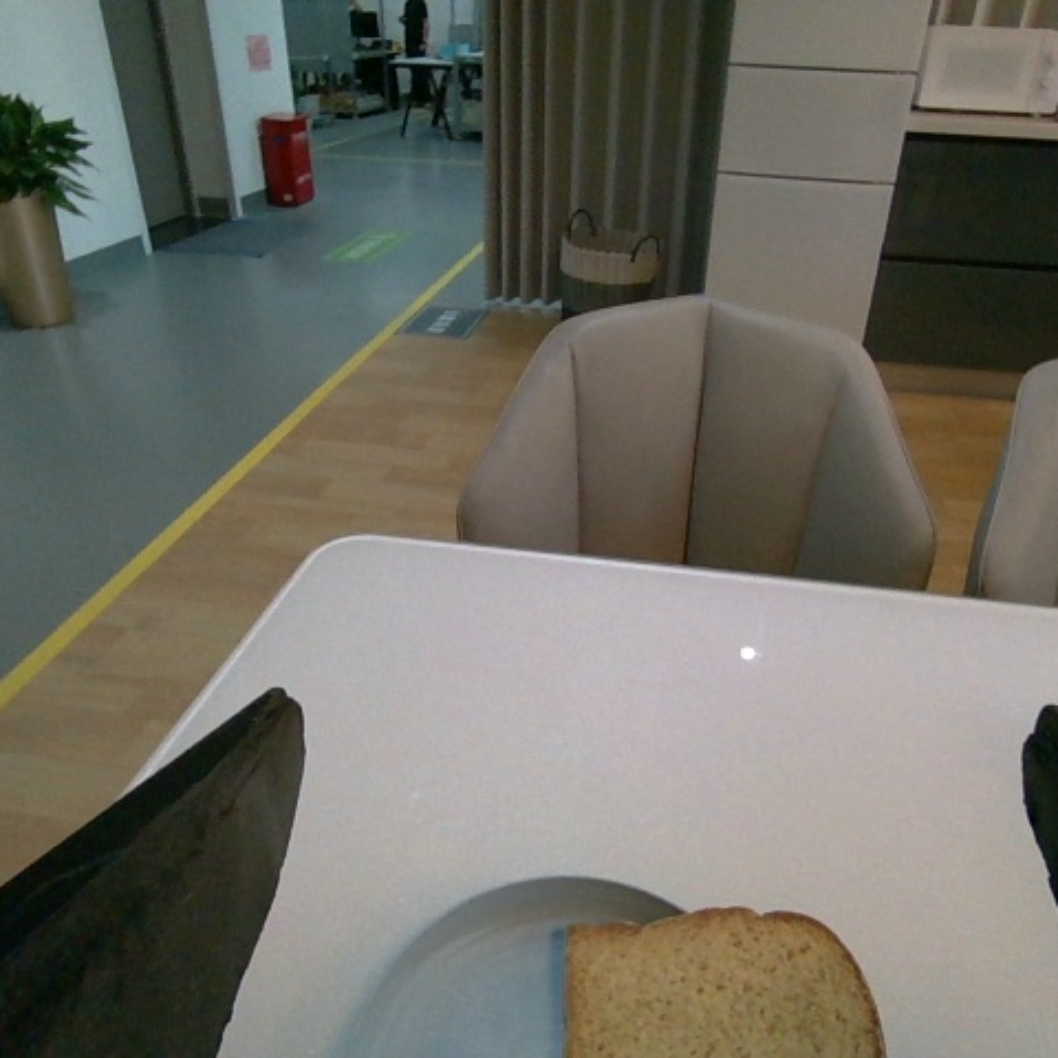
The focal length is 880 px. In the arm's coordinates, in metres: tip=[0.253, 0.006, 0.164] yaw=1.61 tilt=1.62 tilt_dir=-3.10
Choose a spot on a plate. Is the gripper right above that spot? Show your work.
Plate: pixel (474, 990)
Where the gripper would land: below the image
Error right in the image ≈ -0.050 m
Error up in the image ≈ 0.203 m
Image right, in the arm's axes = (cos(yaw), sin(yaw)) = (cos(1.61), sin(1.61)) = (-0.039, 0.999)
Image up, in the arm's axes = (-sin(yaw), cos(yaw)) = (-0.999, -0.039)
Move = error right × image right + error up × image up = -0.050 × (-0.039, 0.999) + 0.203 × (-0.999, -0.039) = (-0.201, -0.058) m
Target = tip + move = (0.253, 0.006) + (-0.201, -0.058) = (0.052, -0.052) m
Length of the move = √((-0.201)² + (-0.058)²) = 0.209 m
Lined up (within 0.02 m)? 0.209 ≥ 0.02, so no
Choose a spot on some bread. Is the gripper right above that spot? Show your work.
Bread: pixel (728, 981)
Where the gripper would land: below the image
Error right in the image ≈ 0.067 m
Error up in the image ≈ 0.177 m
Image right, in the arm's axes = (cos(yaw), sin(yaw)) = (cos(1.61), sin(1.61)) = (-0.039, 0.999)
Image up, in the arm's axes = (-sin(yaw), cos(yaw)) = (-0.999, -0.039)
Move = error right × image right + error up × image up = 0.067 × (-0.039, 0.999) + 0.177 × (-0.999, -0.039) = (-0.179, 0.060) m
Target = tip + move = (0.253, 0.006) + (-0.179, 0.060) = (0.074, 0.066) m
Length of the move = √((-0.179)² + 0.060²) = 0.189 m
Lined up (within 0.02 m)? 0.189 ≥ 0.02, so no
